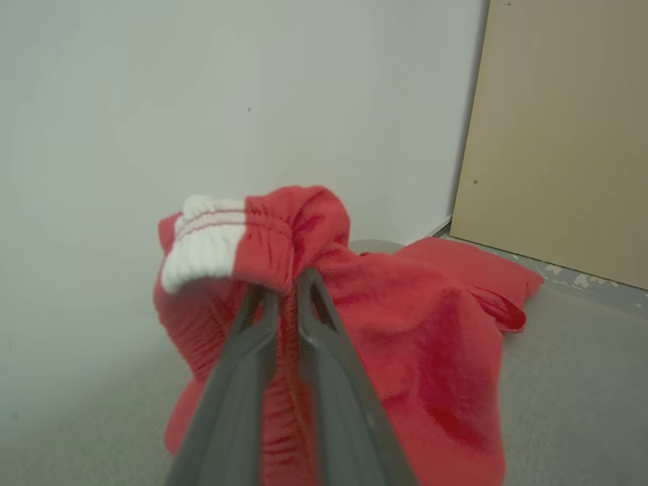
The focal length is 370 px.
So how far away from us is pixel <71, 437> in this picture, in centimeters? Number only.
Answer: 26.7
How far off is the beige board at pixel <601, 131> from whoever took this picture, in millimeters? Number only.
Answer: 1021
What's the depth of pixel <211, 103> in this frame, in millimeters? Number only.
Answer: 468
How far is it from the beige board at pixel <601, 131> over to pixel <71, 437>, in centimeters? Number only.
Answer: 126.9
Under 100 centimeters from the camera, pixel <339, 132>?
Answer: Yes.
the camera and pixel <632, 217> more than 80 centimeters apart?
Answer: Yes.
